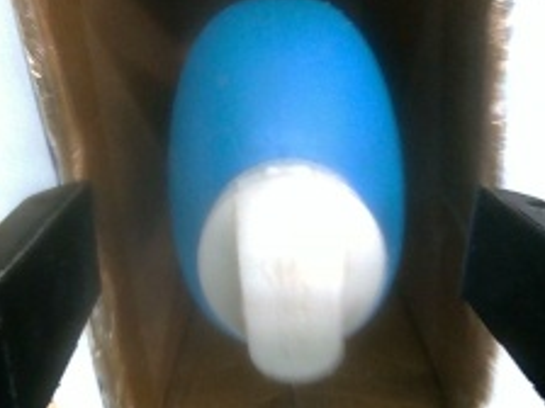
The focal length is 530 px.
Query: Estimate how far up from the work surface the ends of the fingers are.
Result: 0.177 m
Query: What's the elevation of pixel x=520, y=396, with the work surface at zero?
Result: 0.000 m
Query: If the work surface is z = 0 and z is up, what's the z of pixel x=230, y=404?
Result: 0.144 m
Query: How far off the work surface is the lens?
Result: 0.284 m
